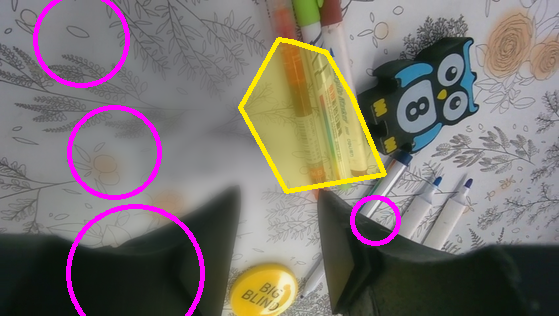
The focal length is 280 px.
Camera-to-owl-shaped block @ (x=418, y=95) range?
0.158 m.

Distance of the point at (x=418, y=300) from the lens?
0.049 m.

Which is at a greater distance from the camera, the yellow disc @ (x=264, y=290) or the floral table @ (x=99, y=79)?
The yellow disc.

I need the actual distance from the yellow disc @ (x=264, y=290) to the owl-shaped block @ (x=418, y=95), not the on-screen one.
0.162 m.

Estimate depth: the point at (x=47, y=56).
0.120 m.

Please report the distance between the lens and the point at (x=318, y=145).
0.163 m.

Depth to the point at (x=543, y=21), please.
0.184 m.

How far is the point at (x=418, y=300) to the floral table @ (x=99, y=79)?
0.147 m.

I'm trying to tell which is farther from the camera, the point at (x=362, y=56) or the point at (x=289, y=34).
The point at (x=362, y=56).

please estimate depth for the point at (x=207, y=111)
0.147 m.

